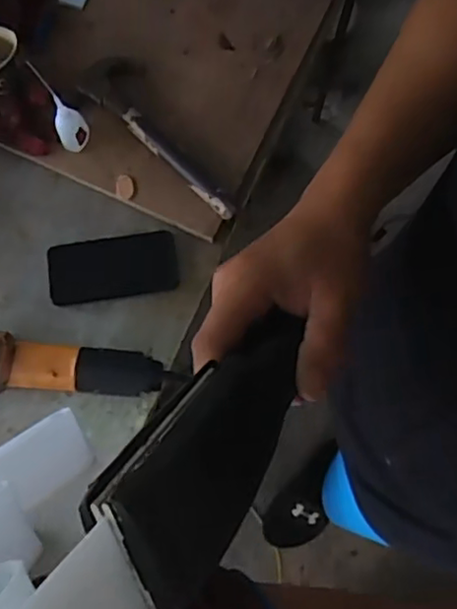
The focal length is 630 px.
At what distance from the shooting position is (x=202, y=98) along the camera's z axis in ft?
2.81

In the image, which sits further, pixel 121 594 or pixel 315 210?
pixel 315 210

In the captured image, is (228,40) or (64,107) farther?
(228,40)

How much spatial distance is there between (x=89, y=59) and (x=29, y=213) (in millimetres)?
227

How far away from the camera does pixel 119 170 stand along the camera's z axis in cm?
83.0

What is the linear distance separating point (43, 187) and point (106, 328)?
0.695ft

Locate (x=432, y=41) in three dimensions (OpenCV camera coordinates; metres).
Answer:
(0.141, -0.182, 0.421)

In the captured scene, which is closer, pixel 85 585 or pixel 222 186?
pixel 85 585

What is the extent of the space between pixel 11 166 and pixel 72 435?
55.2cm

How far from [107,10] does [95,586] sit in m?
0.85

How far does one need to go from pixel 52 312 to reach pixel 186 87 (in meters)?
0.36

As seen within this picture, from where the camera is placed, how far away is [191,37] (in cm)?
87.6

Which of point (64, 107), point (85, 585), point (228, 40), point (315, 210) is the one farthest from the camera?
point (228, 40)

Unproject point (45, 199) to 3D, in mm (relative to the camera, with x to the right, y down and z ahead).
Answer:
(-248, -144, 833)

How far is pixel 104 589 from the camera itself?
0.704 ft

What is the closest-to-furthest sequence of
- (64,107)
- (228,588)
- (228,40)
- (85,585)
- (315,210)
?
(85,585), (228,588), (315,210), (64,107), (228,40)

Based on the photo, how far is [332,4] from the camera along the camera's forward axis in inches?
34.99

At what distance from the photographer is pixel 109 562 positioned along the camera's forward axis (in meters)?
0.22

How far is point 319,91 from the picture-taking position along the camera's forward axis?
1704mm

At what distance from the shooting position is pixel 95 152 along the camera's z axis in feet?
2.74

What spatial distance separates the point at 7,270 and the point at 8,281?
0.048 ft

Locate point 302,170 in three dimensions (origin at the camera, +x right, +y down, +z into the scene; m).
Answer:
(0.198, -0.362, 1.662)

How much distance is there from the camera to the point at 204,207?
2.657 feet
